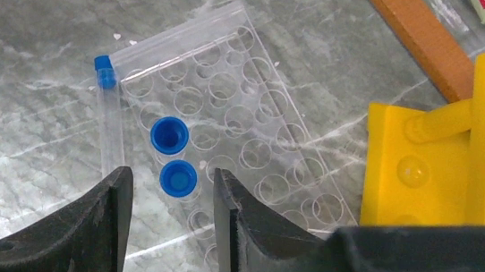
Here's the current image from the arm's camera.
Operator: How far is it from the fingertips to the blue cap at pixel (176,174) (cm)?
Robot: 1.4 centimeters
